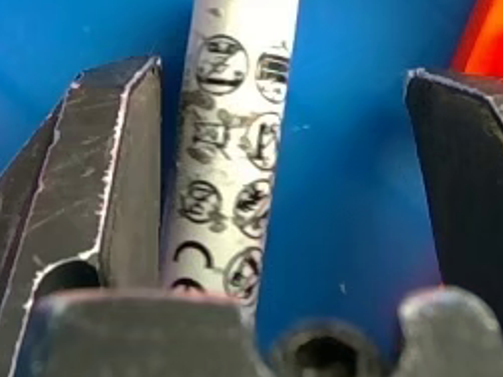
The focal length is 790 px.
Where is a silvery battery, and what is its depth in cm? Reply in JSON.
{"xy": [235, 121], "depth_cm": 9.4}
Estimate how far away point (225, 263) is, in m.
0.093
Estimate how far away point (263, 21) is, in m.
0.094
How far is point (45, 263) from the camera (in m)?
0.062
